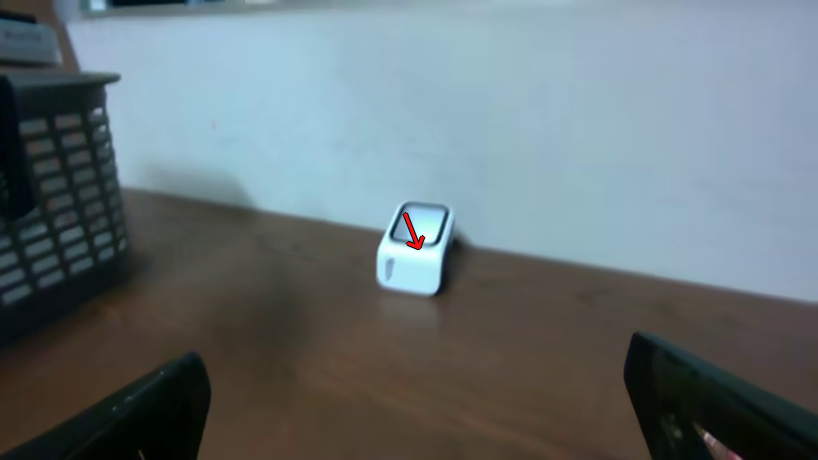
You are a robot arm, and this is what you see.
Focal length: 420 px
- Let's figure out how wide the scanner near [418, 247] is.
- About 9.1cm.
